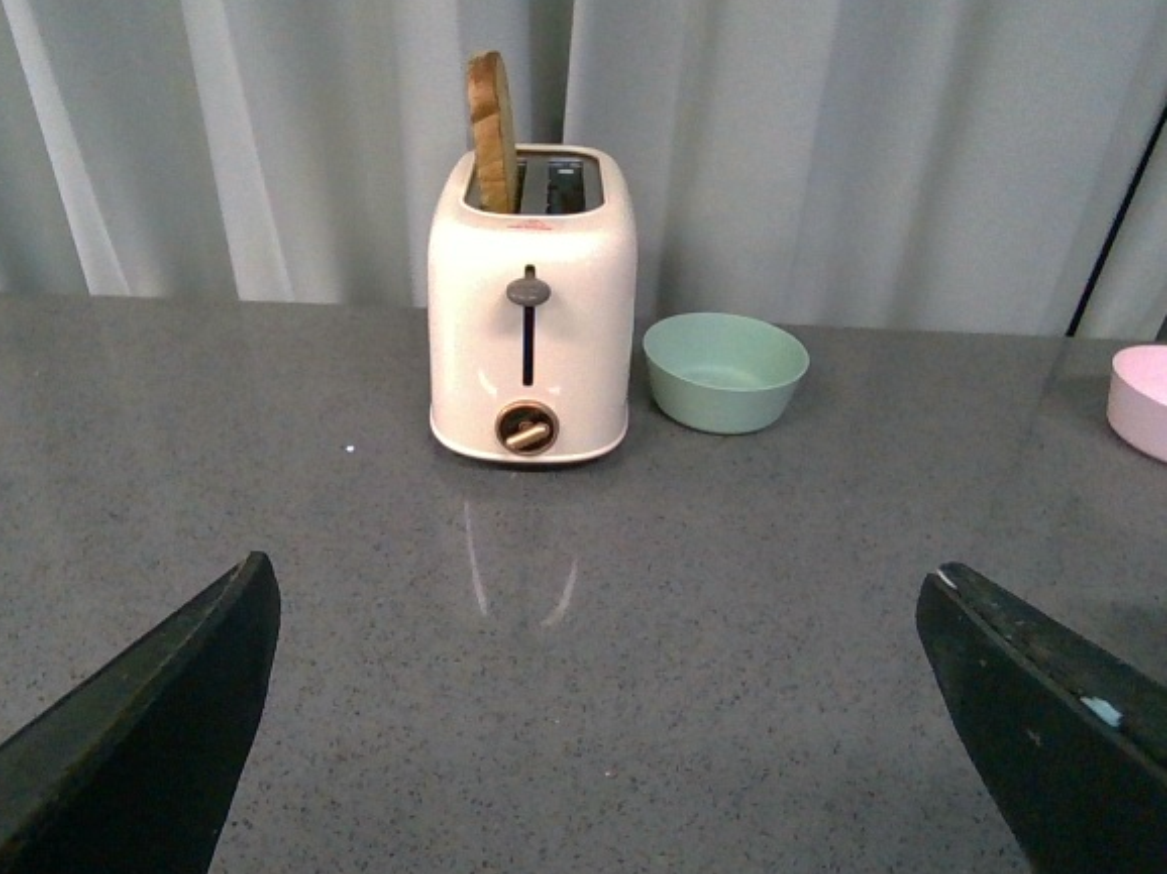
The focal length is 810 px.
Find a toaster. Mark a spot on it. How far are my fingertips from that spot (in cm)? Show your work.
Where the fingertips would meet: pixel (590, 586), depth ≈ 10.2 cm
Toaster: pixel (532, 285), depth ≈ 44.2 cm
Forward = object depth - fingertip depth = 44.2 - 10.2 = 34.0 cm
Right of the fingertips ≈ -0.2 cm
Down from the fingertips ≈ -9.3 cm
Straight-line distance = √(forward² + right² + down²) = √(34.0² + (-0.2)² + (-9.3)²) = 35.2 cm
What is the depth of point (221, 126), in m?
0.68
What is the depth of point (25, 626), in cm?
41.9
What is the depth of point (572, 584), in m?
0.45
